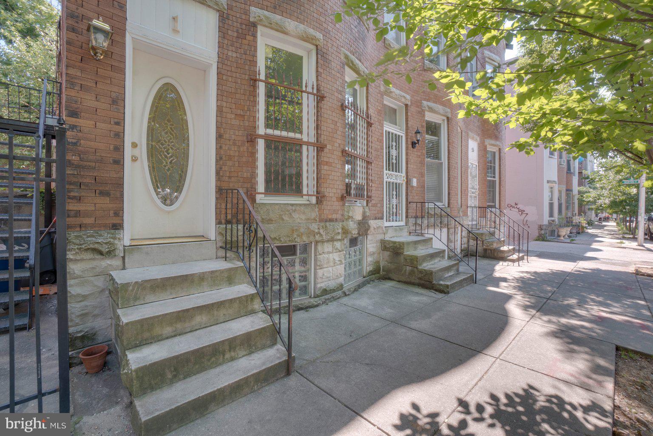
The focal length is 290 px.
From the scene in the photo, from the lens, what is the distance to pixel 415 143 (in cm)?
736

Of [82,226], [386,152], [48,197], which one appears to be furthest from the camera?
[386,152]

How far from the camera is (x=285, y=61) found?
4.79 meters

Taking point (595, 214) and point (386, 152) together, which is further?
point (595, 214)

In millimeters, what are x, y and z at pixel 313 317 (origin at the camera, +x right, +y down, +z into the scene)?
(-191, 1463, 4332)

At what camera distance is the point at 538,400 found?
2.59 meters

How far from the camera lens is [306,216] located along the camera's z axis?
4762 millimetres

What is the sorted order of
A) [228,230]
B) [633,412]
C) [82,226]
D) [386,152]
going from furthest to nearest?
[386,152], [228,230], [82,226], [633,412]

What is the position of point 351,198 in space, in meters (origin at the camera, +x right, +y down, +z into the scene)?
(0.47, -0.38, 5.55)

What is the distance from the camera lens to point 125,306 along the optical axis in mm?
2791

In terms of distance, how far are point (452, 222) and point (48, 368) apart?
8649 mm

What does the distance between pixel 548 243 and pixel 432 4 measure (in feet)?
47.9

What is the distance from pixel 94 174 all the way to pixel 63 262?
1.41 metres

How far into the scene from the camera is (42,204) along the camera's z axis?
6660 millimetres

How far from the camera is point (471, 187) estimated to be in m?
9.91

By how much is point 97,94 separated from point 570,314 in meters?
7.02

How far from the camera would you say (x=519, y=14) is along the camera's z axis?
3010mm

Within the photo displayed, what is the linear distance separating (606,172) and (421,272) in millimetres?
19011

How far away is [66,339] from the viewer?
2135 millimetres

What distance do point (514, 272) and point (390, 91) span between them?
17.7 ft

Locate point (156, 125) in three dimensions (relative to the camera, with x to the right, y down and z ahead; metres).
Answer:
(-2.21, -1.20, 3.82)

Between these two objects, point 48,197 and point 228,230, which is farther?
point 48,197

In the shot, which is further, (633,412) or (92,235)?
(92,235)
